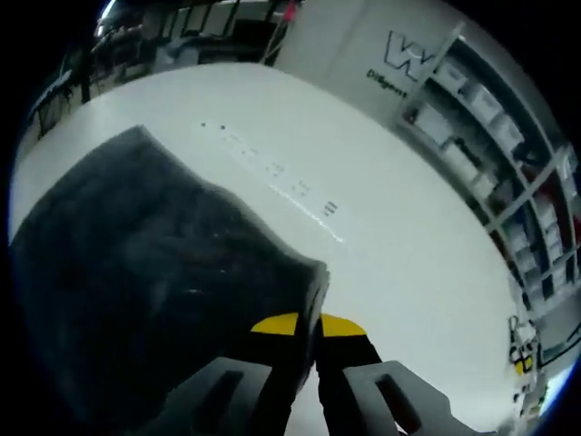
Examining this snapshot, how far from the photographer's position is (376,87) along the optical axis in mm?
1722

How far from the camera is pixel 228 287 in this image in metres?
0.12

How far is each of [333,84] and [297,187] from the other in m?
2.44

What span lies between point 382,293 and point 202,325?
0.18 m

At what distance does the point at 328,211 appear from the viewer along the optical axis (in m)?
0.24

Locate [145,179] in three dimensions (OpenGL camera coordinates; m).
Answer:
(-0.161, 0.049, -0.147)

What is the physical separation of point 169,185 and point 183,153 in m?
0.08

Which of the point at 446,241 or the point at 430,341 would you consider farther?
the point at 446,241

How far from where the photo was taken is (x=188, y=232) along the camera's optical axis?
137 millimetres

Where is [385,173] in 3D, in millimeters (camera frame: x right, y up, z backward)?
(175, 113, -369)

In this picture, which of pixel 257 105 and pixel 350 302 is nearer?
pixel 350 302

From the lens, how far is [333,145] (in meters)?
0.35

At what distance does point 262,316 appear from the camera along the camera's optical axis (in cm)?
12.0

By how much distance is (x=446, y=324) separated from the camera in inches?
7.99

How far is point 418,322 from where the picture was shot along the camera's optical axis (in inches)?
7.47

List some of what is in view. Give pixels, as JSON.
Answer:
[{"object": "towel", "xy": [136, 272]}]

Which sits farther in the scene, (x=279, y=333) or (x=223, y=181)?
(x=223, y=181)

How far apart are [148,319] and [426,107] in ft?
7.24
